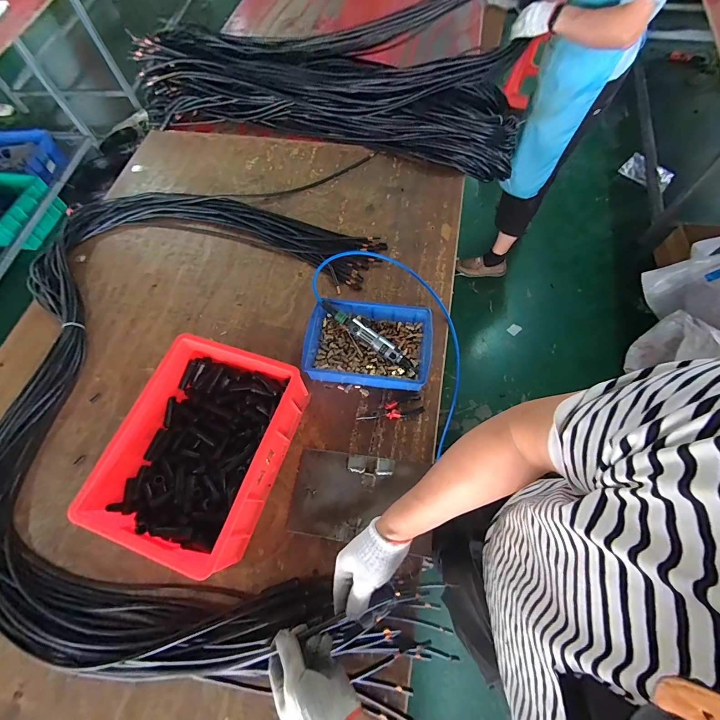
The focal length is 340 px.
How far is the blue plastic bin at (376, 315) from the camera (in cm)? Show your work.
Edge pixels: (303, 339), (432, 351)
Physical size ≈ 32.7 cm
Apparent size = √((432 - 303)² + (351 - 339)²) = 130 px
Distance from the camera = focal length · physical size / apparent size = 340 · 32.7 / 130 = 85.5 cm
